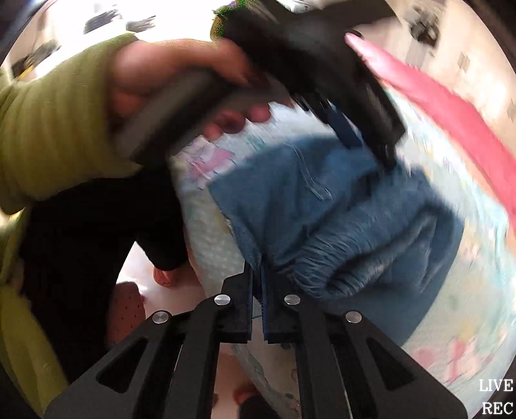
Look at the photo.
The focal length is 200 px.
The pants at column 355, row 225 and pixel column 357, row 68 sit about 9.0cm from each other.
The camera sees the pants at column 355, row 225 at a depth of 11.1cm.
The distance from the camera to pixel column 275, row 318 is 7.0cm.
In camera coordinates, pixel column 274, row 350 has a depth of 11.5cm.
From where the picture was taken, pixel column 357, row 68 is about 6.6cm away.
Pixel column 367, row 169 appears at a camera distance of 13.4cm.
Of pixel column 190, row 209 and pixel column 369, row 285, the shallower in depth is pixel column 369, row 285.
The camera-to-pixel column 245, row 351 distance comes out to 13.2cm.
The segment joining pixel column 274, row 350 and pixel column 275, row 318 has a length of 7.2cm.
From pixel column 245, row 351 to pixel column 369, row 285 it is 10.8cm.
